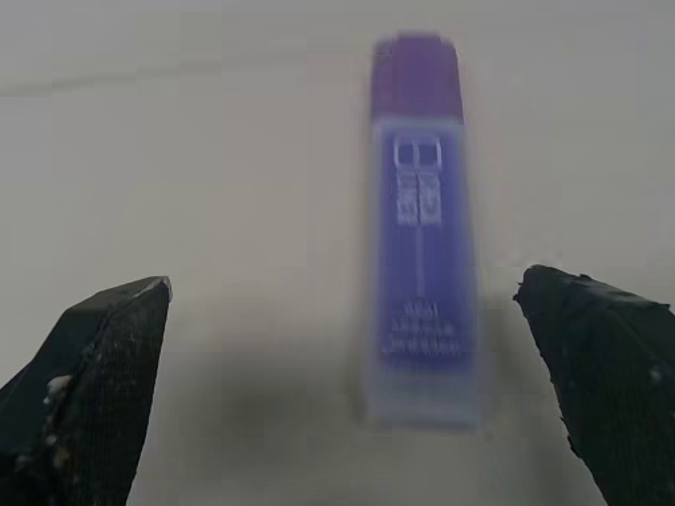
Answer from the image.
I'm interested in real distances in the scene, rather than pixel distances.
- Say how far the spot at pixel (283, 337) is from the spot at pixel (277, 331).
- 2 millimetres
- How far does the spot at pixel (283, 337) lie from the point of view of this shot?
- 124 millimetres
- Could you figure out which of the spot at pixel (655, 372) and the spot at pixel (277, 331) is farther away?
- The spot at pixel (277, 331)
